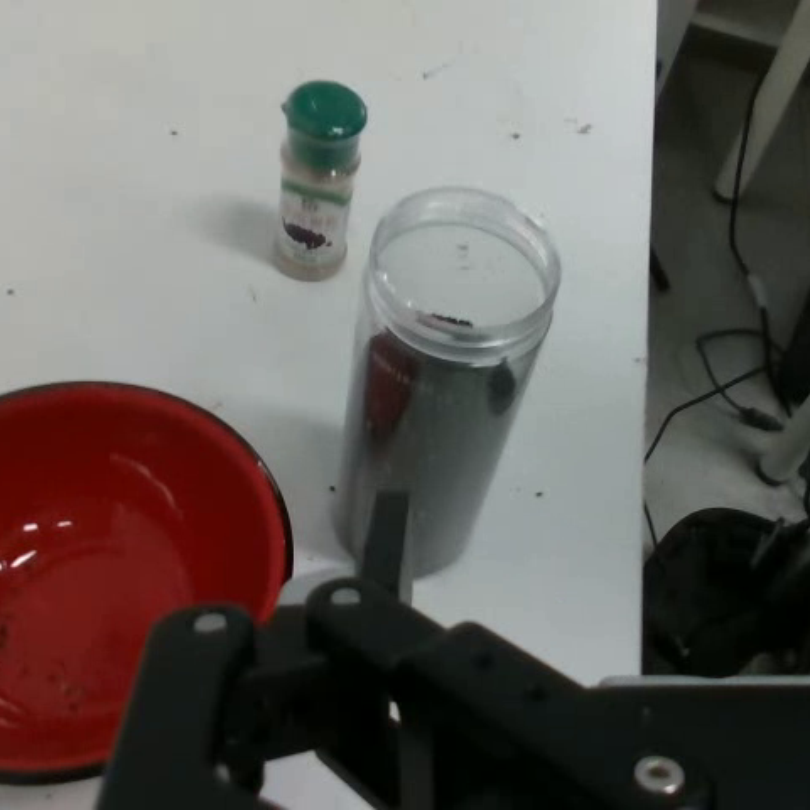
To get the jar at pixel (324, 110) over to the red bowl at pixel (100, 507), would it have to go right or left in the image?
left

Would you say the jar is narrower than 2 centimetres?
No

